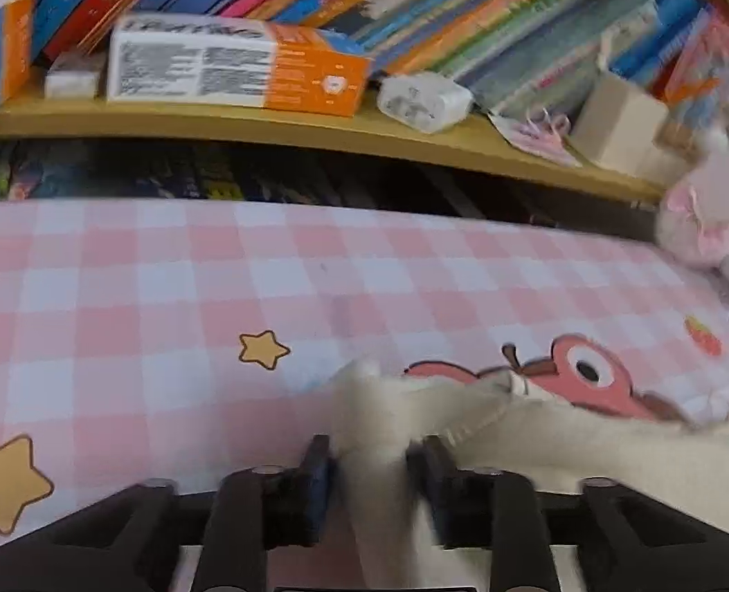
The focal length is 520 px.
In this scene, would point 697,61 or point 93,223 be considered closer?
point 93,223

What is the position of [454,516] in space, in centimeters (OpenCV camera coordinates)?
(1.8, 4.4, 9.6)

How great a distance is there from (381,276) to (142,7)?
220 millimetres

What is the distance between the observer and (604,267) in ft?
1.114

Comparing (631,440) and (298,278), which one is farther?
(298,278)

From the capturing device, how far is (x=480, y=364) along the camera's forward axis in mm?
230

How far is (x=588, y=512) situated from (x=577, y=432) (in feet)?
0.324

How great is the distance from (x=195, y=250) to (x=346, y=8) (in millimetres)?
194

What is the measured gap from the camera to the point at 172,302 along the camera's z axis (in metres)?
0.205

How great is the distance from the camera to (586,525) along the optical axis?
8.1cm

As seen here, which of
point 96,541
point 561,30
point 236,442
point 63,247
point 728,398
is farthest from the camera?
point 561,30

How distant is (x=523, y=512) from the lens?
0.082 meters

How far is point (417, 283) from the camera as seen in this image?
26.1cm

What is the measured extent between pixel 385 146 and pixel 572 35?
194 mm

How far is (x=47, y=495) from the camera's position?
0.130 m

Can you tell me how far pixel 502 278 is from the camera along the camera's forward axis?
28.8 centimetres

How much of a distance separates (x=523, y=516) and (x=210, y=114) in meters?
0.249

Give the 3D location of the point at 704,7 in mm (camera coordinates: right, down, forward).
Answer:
(312, -275, 349)

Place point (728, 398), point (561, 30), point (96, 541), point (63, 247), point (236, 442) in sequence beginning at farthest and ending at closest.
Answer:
point (561, 30) > point (728, 398) > point (63, 247) > point (236, 442) > point (96, 541)

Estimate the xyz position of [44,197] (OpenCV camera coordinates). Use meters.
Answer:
(-0.204, -0.065, 0.281)

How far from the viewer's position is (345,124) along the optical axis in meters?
0.293

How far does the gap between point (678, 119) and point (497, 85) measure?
19.5 centimetres

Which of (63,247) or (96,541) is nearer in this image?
(96,541)
